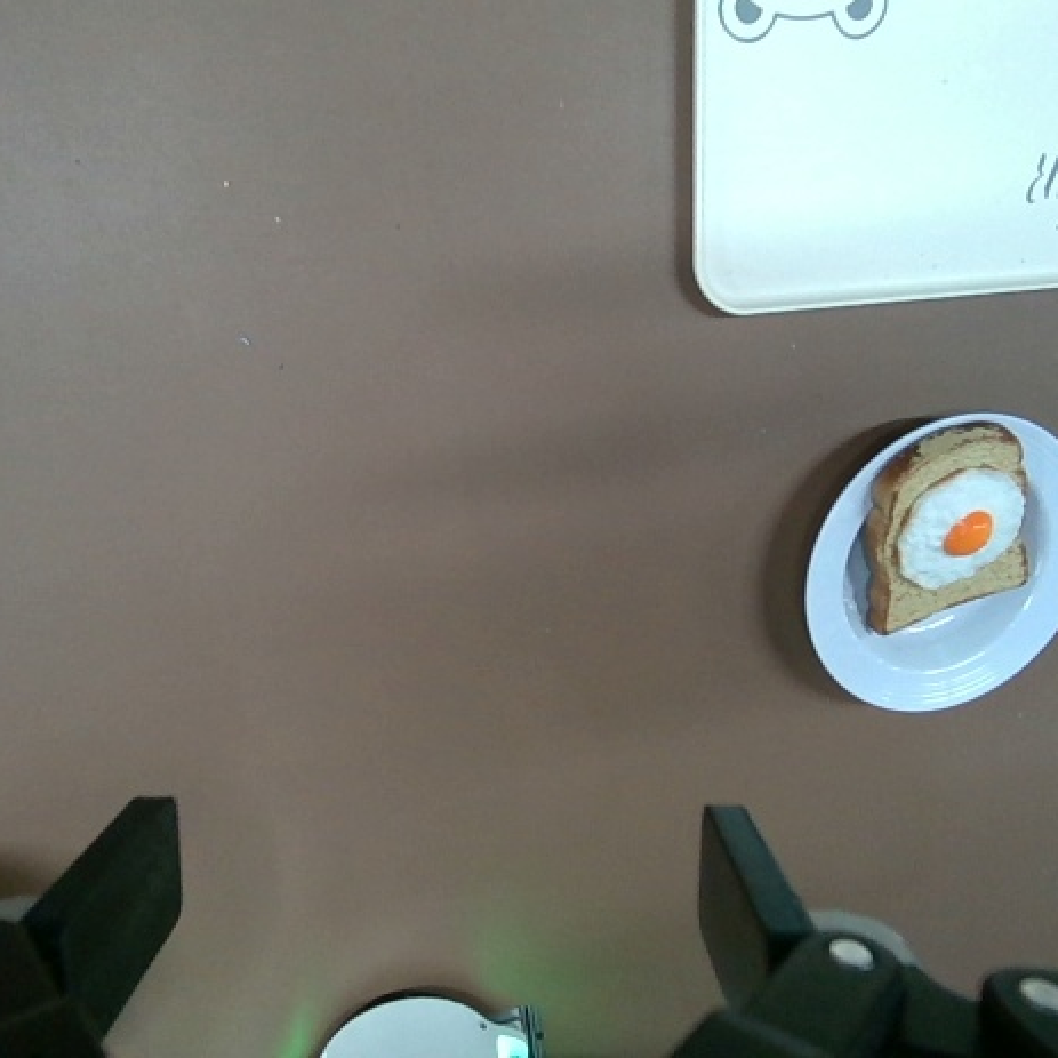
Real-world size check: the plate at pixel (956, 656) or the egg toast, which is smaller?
egg toast
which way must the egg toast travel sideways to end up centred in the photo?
left
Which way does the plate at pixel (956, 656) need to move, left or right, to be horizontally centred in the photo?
left
